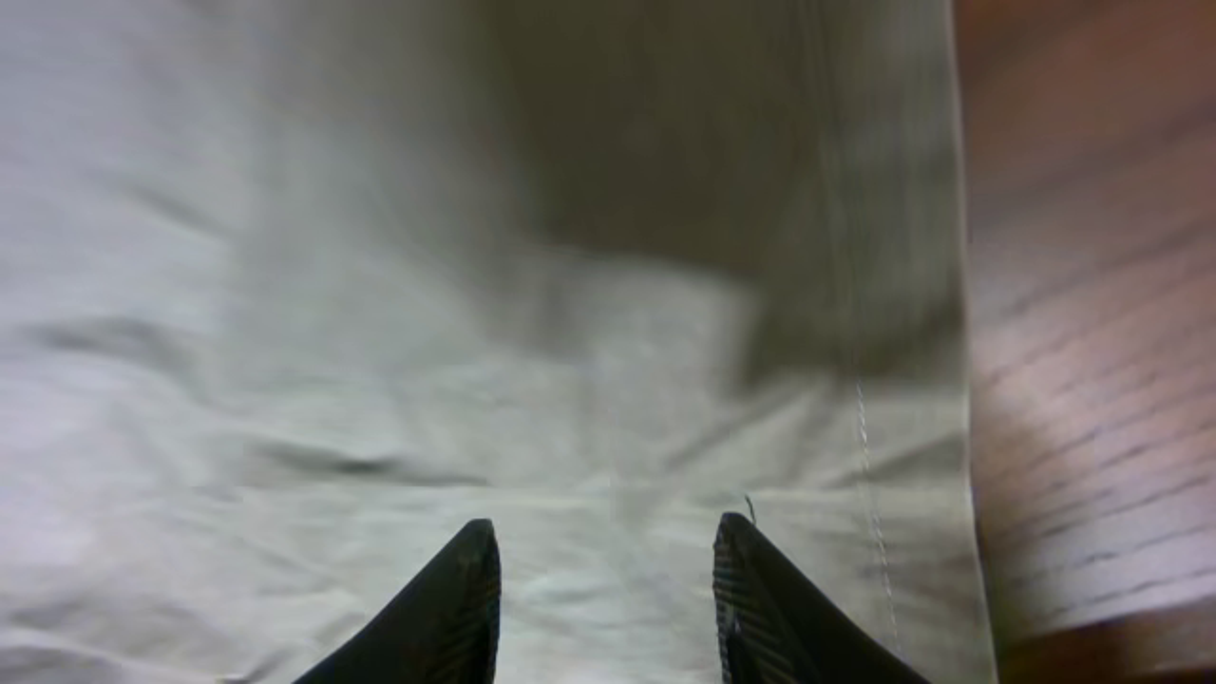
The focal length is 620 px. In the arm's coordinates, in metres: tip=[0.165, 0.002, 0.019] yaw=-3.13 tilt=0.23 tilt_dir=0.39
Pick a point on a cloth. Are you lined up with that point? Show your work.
Cloth: at (475, 285)
Going straight down, the gripper lands at: (636, 440)
Gap right in the image ≈ -0.030 m
Gap up in the image ≈ 0.030 m
Image right, in the arm's axes = (cos(yaw), sin(yaw)) = (cos(-3.13), sin(-3.13)) = (-1.000, -0.012)
Image up, in the arm's axes = (-sin(yaw), cos(yaw)) = (0.012, -1.000)
Move = gap right * image right + gap up * image up = -0.030 * (-1.000, -0.012) + 0.030 * (0.012, -1.000) = (0.030, -0.030) m
New position = tip + move = (0.165, 0.002) + (0.030, -0.030) = (0.195, -0.028) m
Distance to move = sqrt(0.030^2 + (-0.030)^2) = 0.042 m
Lined up (within 0.02 m)? 0.042 >= 0.02, so no
